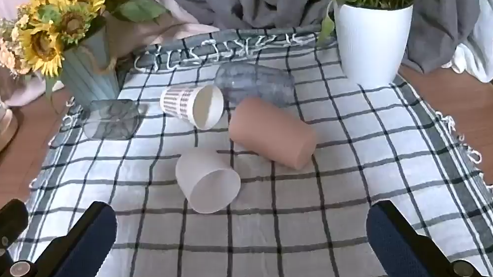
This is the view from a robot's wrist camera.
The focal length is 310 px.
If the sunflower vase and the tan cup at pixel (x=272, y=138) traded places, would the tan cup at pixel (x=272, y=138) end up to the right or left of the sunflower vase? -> left
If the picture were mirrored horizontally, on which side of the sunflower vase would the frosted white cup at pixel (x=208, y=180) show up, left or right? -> left
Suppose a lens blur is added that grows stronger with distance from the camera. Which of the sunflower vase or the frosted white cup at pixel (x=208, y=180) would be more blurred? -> the sunflower vase
